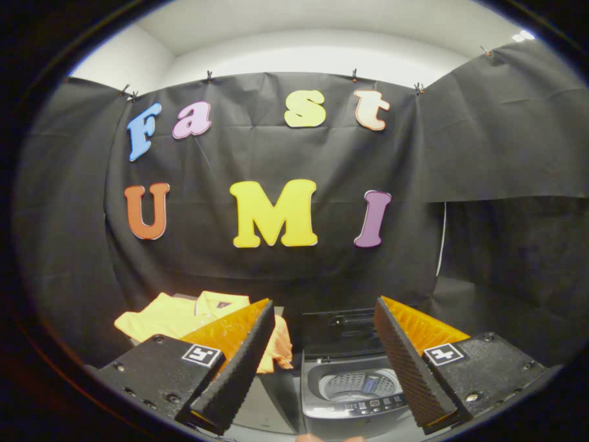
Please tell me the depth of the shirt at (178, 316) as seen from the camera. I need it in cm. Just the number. 42.7
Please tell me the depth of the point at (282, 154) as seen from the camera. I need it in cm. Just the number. 89.1
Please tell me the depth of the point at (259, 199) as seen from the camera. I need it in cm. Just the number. 90.7
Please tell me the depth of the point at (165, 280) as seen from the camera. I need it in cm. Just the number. 97.0
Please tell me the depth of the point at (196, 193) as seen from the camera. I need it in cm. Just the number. 91.8
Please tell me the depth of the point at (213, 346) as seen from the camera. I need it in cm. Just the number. 7.8
